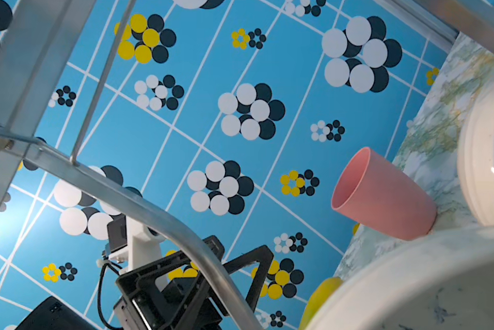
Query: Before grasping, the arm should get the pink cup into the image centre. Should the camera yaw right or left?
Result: right
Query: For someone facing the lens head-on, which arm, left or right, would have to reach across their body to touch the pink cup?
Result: right
